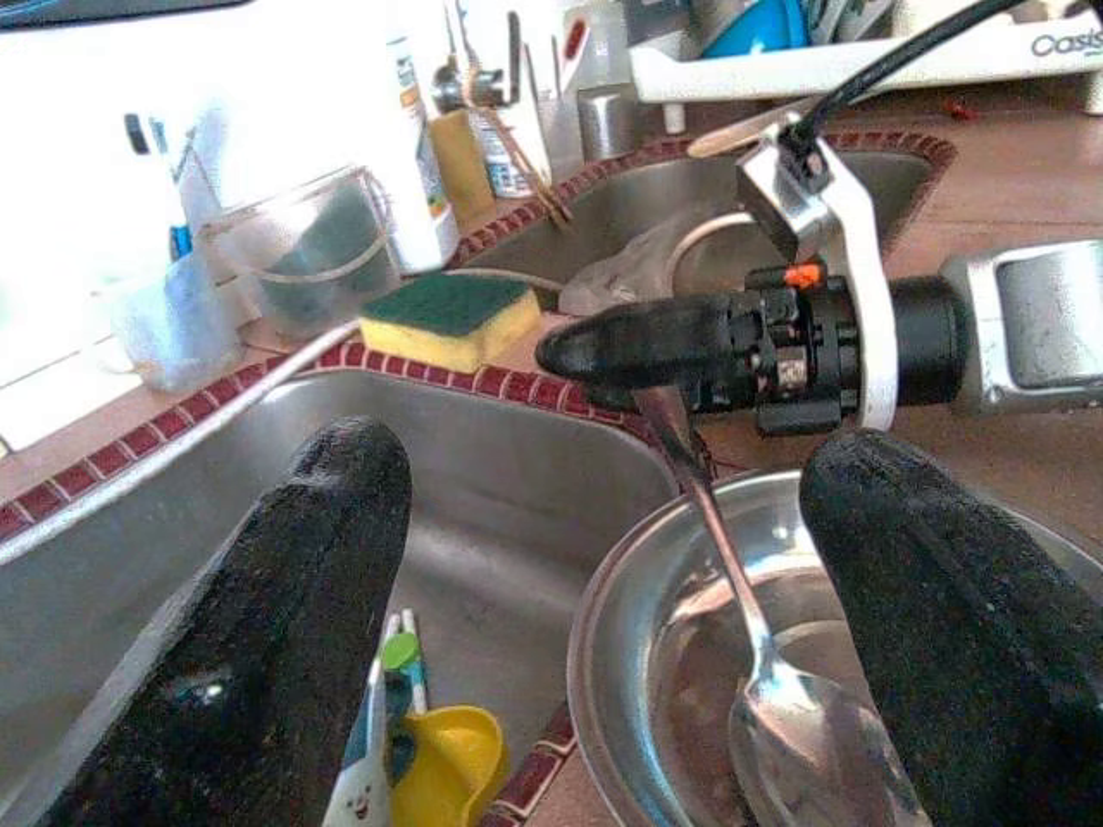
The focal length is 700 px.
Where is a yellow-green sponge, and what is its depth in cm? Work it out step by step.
Pixel: (454, 323)
Endpoints: (362, 318), (532, 327)
Size in the image = √((532 - 362)² + (327 - 318)²) = 170 px
True size ≈ 10.7 cm
Distance from the camera = focal length × true size / size in the image = 700 × 10.7 / 170 = 44.1 cm
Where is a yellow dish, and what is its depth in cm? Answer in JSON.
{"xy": [454, 779], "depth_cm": 32.0}
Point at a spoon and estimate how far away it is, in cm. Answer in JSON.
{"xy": [814, 757], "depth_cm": 18.0}
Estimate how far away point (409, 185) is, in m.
0.517
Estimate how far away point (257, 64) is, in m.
0.502
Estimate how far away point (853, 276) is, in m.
0.241
